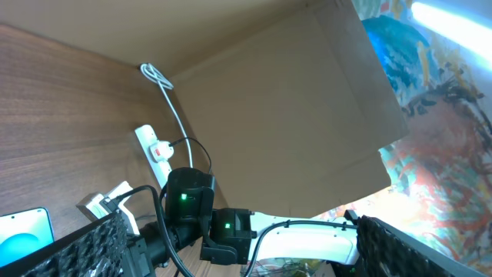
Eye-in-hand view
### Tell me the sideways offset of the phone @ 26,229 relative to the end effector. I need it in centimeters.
left 27.7

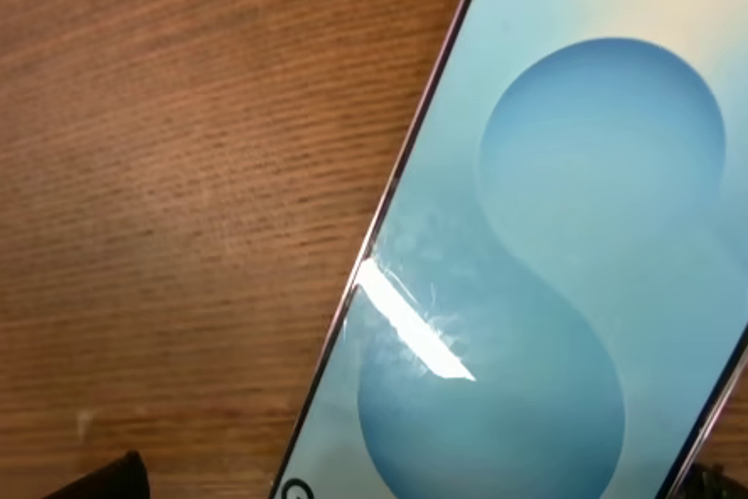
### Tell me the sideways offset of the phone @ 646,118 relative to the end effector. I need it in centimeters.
right 4.0

